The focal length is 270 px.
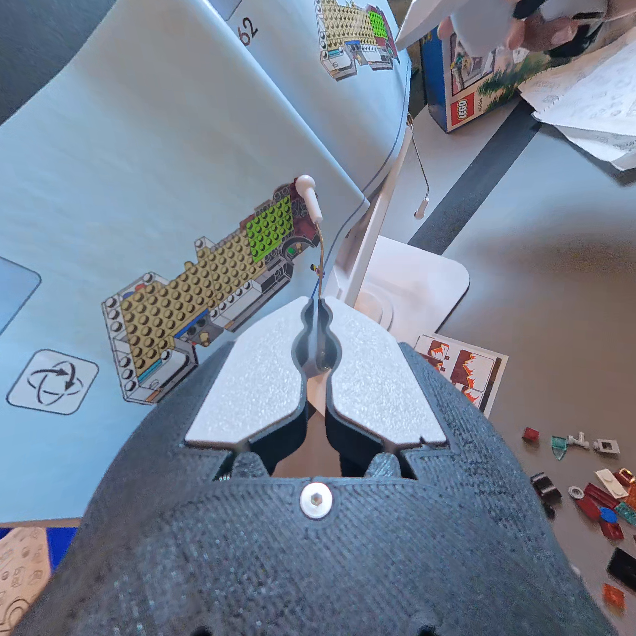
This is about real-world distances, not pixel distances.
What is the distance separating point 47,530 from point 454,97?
0.676 m

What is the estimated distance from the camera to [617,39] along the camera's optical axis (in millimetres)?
332

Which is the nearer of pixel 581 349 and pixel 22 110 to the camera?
pixel 22 110

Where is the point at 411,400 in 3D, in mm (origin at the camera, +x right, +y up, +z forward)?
(26, -23, 75)

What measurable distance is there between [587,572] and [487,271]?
0.241 meters

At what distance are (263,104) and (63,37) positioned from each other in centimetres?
6.6

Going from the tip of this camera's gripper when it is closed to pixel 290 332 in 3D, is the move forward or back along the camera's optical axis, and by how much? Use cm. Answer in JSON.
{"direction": "back", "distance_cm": 4.3}

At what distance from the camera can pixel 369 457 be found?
0.069 metres

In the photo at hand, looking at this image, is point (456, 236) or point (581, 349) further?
point (456, 236)

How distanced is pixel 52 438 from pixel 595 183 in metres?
0.454

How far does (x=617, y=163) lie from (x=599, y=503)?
30.5cm

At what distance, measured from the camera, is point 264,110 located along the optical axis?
12.0 cm

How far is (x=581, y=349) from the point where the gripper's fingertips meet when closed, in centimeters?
23.5

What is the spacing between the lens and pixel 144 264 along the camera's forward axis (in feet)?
0.321

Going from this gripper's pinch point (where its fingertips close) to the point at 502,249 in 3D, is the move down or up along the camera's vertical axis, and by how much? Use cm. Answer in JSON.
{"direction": "up", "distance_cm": 6.5}

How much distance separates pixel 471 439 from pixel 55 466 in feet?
0.412

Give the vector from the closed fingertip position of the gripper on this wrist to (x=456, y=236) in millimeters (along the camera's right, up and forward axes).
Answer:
(166, 89, 175)

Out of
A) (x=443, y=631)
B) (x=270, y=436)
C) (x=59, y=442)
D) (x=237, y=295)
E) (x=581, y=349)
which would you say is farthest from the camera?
(x=581, y=349)

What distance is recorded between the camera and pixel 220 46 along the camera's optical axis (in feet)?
0.330

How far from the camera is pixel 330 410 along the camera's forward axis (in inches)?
2.82

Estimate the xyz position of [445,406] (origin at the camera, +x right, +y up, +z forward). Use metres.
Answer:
(0.035, -0.024, 0.073)

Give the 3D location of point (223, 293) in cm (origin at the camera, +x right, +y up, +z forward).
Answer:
(-4.2, 1.1, 12.0)

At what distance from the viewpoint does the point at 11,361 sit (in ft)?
0.258

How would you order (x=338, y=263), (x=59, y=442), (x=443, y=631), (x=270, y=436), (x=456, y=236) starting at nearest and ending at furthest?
(x=443, y=631) → (x=270, y=436) → (x=59, y=442) → (x=338, y=263) → (x=456, y=236)

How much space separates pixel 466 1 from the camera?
0.532 feet

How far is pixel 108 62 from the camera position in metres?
0.083

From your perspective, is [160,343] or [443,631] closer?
[443,631]
